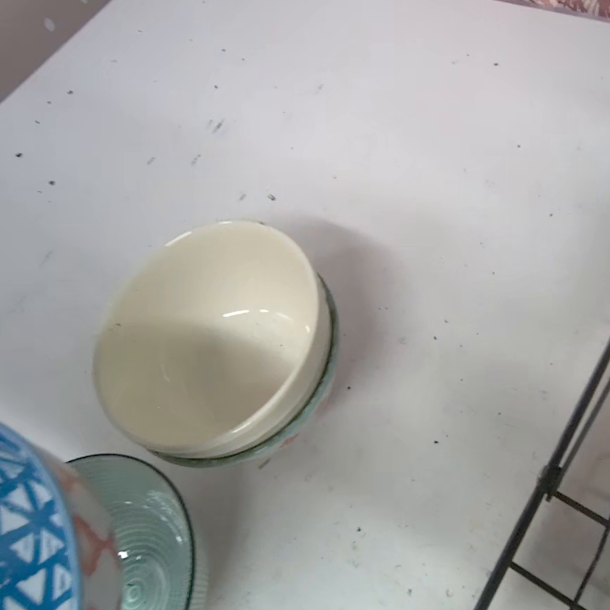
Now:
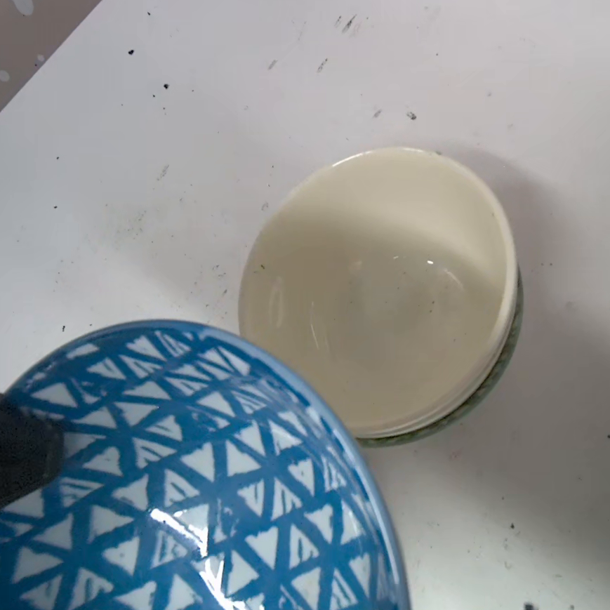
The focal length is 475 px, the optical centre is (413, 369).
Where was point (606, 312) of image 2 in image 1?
[430, 342]
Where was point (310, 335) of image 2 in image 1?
[171, 383]
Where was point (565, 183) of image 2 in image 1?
[396, 243]
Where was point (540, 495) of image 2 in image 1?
[380, 499]
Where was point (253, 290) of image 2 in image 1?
[108, 345]
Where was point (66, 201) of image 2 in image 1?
out of view
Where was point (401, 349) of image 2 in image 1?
[256, 387]
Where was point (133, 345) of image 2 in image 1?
moved
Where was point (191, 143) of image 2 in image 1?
[74, 230]
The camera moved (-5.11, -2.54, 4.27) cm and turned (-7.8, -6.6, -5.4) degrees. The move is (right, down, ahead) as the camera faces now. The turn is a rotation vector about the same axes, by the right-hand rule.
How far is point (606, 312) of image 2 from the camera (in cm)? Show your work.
In image 1: (430, 342)
Lens distortion: small
With the camera's turn undone = (430, 342) rotated by (7.8, 6.6, 5.4) degrees = (492, 280)
Shift in x = 492 − 606 = -114 px
Pixels from centre = 492 − 413 = 79 px
Depth = (focal length × move right − pixels from centre × move ahead) ÷ shift = (475 × (-5.11) − 79 × 4.27) ÷ (-114) = (-2427.25 − 337.33) ÷ (-114) = -2764.58 ÷ (-114) = 24.3 cm
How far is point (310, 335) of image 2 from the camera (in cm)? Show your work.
In image 1: (171, 383)
Lens distortion: small
With the camera's turn undone = (171, 383) rotated by (7.8, 6.6, 5.4) degrees = (237, 300)
Shift in x = 237 − 310 = -73 px
Pixels from centre = 237 − 413 = -176 px
Depth = (focal length × move right − pixels from centre × move ahead) ÷ shift = (475 × (-5.11) − (-176) × 4.27) ÷ (-73) = (-2427.25 − (-751.52)) ÷ (-73) = -1675.73 ÷ (-73) = 23.0 cm
